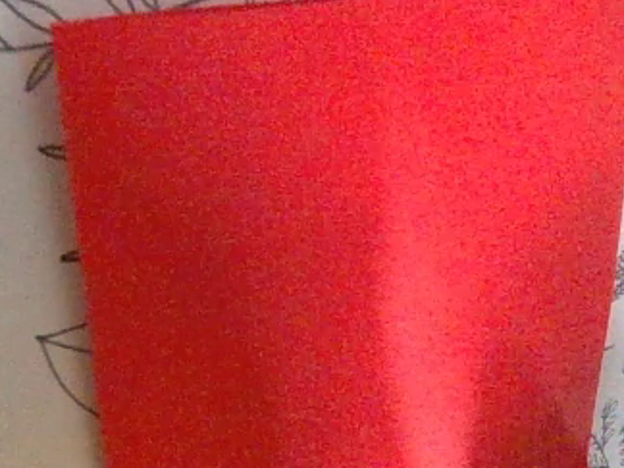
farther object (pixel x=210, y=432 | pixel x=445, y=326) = pixel x=445, y=326
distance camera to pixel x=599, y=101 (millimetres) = 115
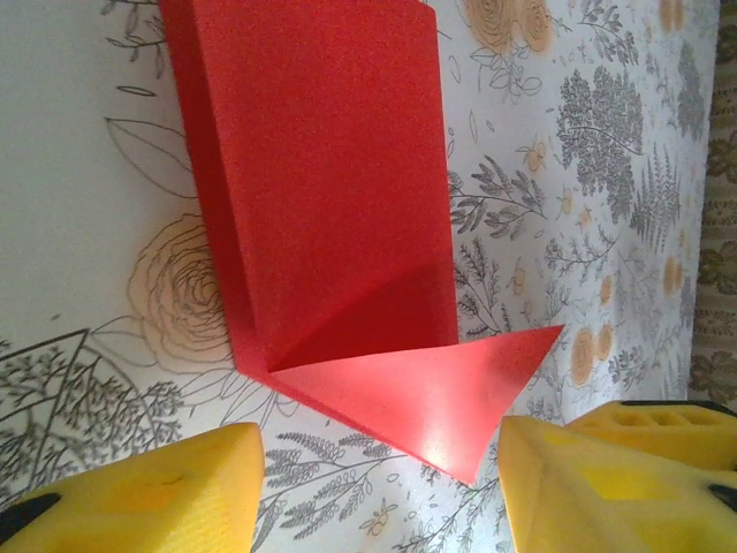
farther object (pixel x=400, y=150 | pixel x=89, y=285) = pixel x=400, y=150
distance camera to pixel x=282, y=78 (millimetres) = 114
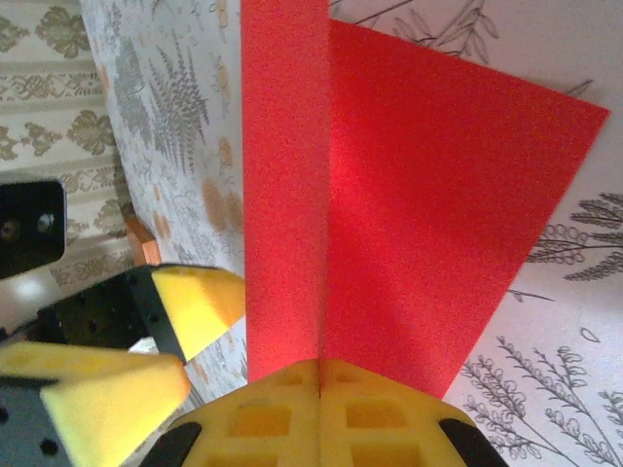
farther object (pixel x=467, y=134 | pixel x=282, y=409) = pixel x=467, y=134
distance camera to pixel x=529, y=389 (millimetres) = 107
